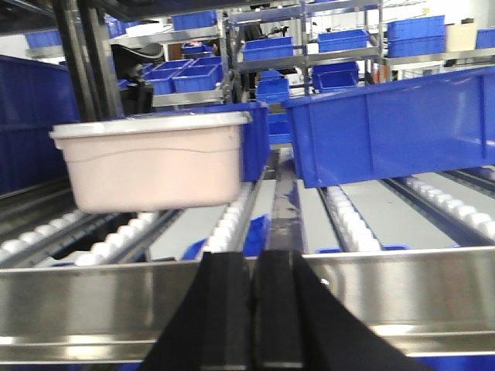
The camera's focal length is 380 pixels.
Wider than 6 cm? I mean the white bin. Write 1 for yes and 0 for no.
1
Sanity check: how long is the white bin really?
27 cm
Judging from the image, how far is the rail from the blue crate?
54 cm
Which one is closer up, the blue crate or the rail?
the rail
